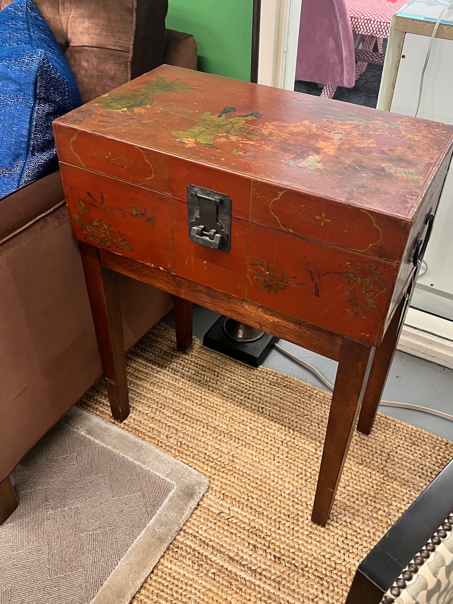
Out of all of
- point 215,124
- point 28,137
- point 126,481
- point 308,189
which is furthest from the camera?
point 126,481

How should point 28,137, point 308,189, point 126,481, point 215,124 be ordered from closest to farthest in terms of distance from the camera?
point 308,189, point 215,124, point 28,137, point 126,481

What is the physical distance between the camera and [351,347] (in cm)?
79

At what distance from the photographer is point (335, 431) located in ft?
2.98

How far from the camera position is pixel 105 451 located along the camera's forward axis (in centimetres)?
123

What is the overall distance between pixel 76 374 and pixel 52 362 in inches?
4.0

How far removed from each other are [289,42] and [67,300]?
2.53 ft

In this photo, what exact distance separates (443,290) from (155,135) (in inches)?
37.5

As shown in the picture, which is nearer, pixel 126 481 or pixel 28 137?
pixel 28 137

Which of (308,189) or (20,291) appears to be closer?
(308,189)

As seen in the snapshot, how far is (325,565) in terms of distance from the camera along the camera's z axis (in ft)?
3.41

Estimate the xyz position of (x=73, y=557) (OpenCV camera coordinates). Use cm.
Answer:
(-29, 48, 105)

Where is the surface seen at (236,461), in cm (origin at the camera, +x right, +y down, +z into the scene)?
(2, 35, 121)

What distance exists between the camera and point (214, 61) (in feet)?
4.36

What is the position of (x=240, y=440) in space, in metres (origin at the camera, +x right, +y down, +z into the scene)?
(0.03, 0.32, 1.25)

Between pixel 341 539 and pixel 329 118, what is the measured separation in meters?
0.79

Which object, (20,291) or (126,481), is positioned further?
(126,481)

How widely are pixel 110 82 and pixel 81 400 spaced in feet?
2.43

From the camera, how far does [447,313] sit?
4.82ft

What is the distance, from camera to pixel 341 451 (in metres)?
0.93

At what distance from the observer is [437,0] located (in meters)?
1.11

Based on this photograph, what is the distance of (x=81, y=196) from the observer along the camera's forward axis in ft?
2.99

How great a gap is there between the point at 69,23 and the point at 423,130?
0.80 metres
